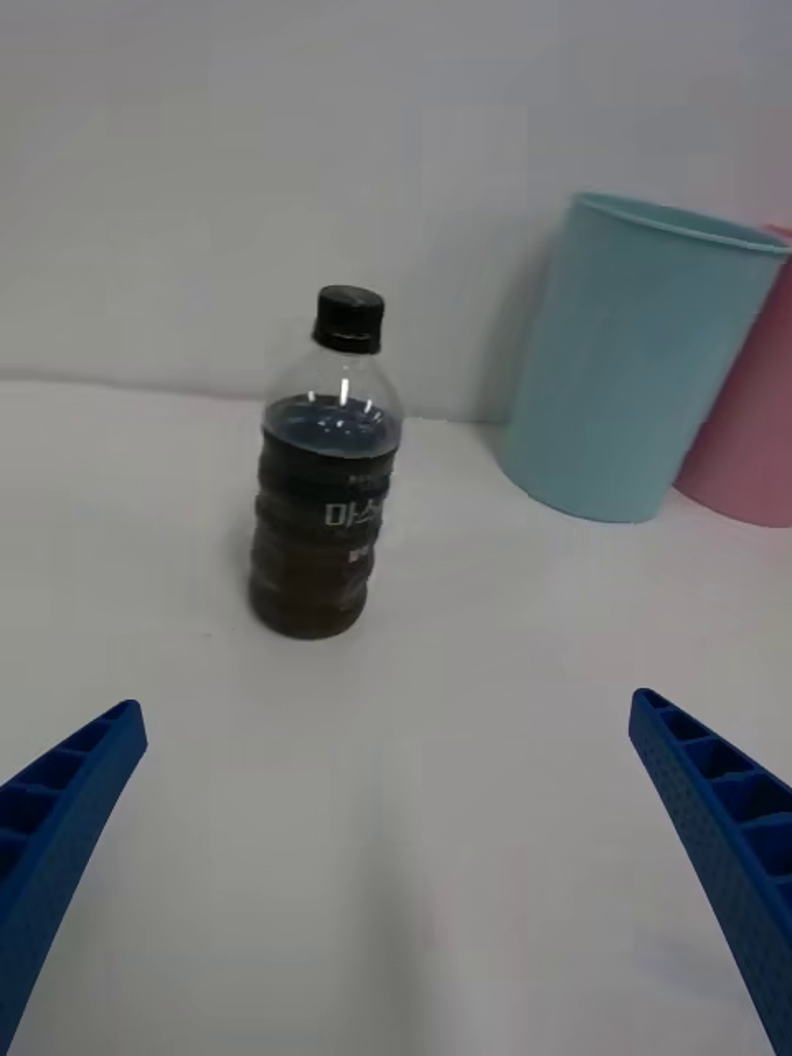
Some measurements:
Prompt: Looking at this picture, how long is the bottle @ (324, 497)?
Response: 7.2 inches.

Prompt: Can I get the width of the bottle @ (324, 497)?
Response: 2.5 inches.

